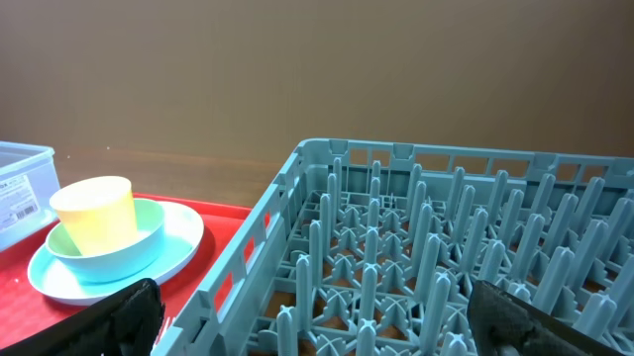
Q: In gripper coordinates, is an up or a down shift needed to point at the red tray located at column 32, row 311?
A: Down
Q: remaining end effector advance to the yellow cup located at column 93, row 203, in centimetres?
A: 21.3 cm
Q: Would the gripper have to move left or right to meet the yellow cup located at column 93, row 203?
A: Left
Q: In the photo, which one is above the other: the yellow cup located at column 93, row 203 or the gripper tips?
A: The yellow cup located at column 93, row 203
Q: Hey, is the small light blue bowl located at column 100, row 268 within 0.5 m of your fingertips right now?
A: Yes
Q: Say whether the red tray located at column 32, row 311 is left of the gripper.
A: Yes
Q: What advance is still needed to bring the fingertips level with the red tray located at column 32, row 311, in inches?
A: 6.1 in
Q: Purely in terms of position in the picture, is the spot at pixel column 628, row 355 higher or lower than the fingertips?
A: Lower
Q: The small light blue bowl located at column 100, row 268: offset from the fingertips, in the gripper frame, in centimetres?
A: Left: 21.4 cm, down: 14.4 cm, forward: 17.8 cm
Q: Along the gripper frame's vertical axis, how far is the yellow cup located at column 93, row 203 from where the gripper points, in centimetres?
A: Down: 8.9 cm
